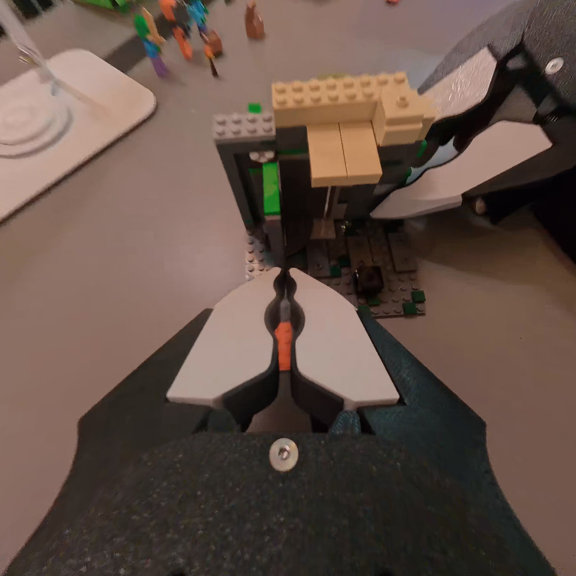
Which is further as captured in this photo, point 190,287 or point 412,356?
point 190,287

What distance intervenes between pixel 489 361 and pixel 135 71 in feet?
1.471

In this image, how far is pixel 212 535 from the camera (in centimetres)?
3.9

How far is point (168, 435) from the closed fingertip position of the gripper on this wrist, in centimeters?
10.2

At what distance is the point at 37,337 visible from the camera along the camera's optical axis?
0.178m

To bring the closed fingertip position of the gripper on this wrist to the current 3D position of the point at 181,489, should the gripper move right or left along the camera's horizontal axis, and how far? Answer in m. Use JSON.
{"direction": "left", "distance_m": 0.018}

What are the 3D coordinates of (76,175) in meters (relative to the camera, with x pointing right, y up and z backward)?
(-0.201, 0.107, -0.230)

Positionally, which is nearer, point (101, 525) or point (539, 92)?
point (101, 525)

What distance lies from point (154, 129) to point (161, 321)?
7.98 inches

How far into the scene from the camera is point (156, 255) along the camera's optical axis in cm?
19.8

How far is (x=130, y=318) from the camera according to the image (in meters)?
0.181

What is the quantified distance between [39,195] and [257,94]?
0.235m

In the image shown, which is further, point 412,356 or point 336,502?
point 412,356

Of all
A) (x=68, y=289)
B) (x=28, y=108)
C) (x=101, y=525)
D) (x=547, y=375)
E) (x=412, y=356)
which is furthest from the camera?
(x=28, y=108)

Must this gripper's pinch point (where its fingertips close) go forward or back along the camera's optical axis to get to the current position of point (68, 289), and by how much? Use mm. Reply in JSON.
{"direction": "forward", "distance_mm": 47}

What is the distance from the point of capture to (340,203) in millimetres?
171

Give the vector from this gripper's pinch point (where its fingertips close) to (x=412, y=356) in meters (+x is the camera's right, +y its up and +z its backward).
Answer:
(0.041, -0.031, 0.067)

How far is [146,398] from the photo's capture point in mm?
62

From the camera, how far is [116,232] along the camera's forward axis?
0.207 m

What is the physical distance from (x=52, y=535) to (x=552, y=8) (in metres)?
0.256

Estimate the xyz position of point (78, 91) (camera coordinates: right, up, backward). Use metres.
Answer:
(-0.229, 0.214, -0.264)

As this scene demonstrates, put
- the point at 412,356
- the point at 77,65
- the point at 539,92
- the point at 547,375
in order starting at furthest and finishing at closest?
1. the point at 77,65
2. the point at 547,375
3. the point at 539,92
4. the point at 412,356

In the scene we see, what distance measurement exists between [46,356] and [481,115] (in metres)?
0.332

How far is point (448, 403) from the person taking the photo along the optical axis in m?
0.063

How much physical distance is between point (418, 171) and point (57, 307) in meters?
0.316

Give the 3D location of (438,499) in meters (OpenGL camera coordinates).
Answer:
(0.027, -0.038, -0.043)

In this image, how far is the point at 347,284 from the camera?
0.180 metres
